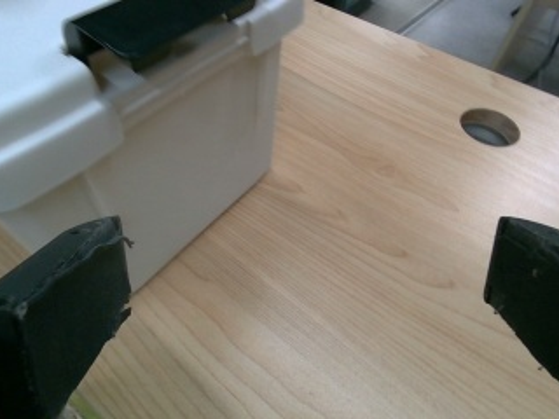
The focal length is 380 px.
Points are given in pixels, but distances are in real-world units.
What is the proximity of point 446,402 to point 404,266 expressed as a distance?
79 millimetres

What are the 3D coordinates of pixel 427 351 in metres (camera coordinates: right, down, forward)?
(0.082, 0.079, 0.211)

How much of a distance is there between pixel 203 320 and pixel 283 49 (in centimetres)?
29.1

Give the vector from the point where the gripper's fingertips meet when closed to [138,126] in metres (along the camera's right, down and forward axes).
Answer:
(-0.065, -0.040, 0.042)

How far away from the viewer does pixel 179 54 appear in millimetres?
151

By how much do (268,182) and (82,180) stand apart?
0.151m

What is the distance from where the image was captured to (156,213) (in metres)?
0.196

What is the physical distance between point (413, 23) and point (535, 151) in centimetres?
164.9

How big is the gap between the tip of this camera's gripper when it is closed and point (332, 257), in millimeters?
137

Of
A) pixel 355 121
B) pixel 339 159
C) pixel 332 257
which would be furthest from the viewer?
pixel 355 121

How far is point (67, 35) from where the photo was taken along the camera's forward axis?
124 mm

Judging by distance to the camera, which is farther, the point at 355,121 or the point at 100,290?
the point at 355,121

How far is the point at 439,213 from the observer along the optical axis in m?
0.269

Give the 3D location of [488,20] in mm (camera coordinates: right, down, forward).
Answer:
(975, -885, 1768)

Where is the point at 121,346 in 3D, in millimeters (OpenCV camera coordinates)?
(-86, 75, 206)

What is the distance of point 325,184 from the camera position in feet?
0.925

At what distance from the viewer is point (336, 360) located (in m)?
0.206

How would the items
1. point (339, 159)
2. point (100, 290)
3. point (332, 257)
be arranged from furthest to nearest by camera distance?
point (339, 159) > point (332, 257) > point (100, 290)

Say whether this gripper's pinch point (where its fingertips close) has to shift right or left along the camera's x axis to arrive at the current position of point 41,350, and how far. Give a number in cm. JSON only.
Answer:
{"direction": "left", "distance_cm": 4.5}

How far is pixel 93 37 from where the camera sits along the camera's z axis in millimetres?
122

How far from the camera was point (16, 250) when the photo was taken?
0.784ft

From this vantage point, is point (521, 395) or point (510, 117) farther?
point (510, 117)

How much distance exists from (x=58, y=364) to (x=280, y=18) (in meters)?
0.173

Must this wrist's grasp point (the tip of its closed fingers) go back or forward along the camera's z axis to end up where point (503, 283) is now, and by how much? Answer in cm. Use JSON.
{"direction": "back", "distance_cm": 2.9}

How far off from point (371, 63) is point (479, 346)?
27.9 cm

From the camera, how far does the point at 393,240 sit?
0.835 ft

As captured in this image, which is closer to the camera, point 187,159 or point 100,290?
point 100,290
